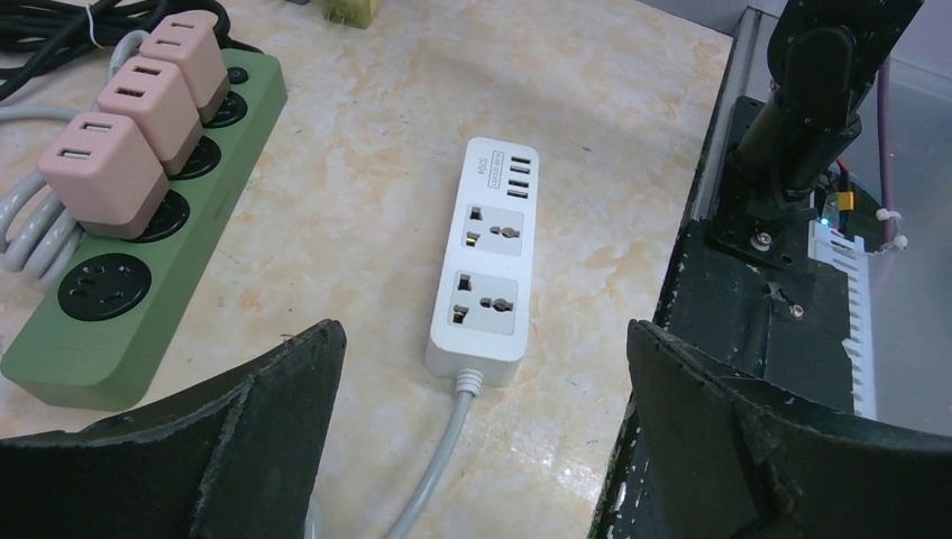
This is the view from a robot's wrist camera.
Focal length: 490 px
1. To list the white power strip seen at x=481, y=311 ahead of the olive-green power strip seen at x=84, y=354 when naming things across the image from one edge to the other, which edge, right or left, do you begin at? Answer in JSON.
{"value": "right"}
2. If a divider is placed between the olive-green power strip seen at x=84, y=354 and the white power strip seen at x=481, y=311, on which side of it in the image does the olive-green power strip seen at x=84, y=354 end up, right or left? Answer in JSON.
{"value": "left"}
